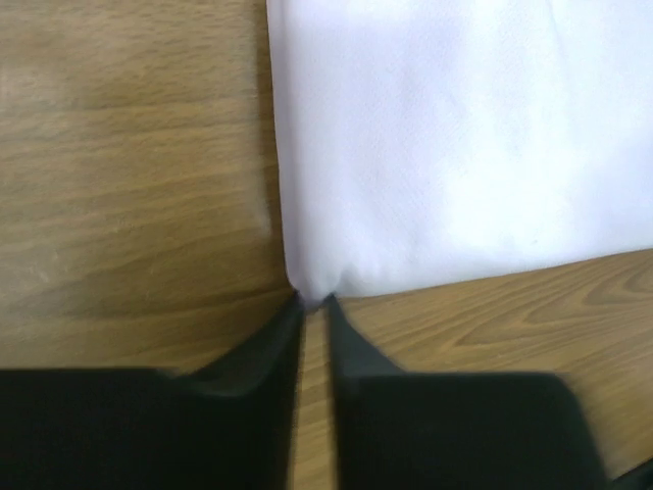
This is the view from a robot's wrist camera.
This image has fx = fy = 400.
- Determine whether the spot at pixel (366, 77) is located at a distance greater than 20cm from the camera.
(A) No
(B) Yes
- A
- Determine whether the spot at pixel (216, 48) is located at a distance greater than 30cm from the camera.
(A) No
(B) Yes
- A
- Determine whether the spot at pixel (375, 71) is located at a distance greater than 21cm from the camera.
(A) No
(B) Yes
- A
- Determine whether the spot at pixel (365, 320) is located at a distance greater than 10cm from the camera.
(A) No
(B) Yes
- B
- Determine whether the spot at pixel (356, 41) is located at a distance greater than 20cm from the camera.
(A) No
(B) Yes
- A
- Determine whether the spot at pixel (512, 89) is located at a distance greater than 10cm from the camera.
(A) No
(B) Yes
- B
